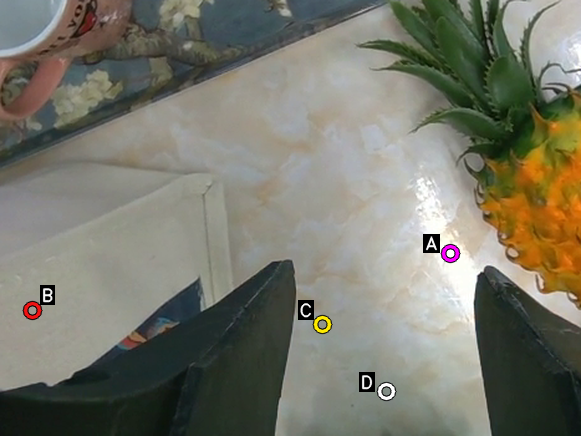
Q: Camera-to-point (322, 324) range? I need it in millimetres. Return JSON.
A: {"answer_mm": 341}
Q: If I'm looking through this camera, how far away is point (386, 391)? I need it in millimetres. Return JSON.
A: {"answer_mm": 342}
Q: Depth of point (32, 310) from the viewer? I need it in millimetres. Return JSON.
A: {"answer_mm": 207}
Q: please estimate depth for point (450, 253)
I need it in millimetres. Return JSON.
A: {"answer_mm": 321}
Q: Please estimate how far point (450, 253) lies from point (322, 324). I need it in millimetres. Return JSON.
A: {"answer_mm": 92}
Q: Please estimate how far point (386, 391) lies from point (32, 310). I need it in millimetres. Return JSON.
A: {"answer_mm": 218}
